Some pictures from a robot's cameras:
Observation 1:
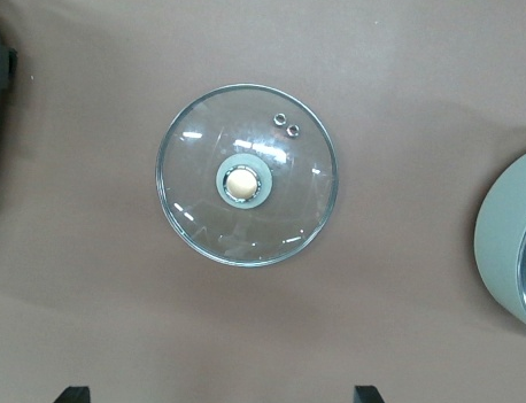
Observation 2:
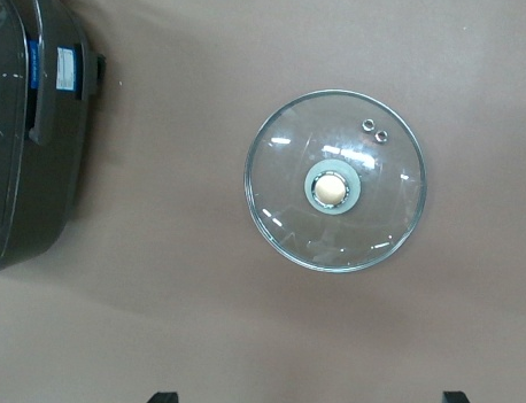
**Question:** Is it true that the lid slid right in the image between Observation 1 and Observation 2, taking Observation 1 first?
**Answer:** yes

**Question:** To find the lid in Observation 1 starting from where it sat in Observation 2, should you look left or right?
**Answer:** left

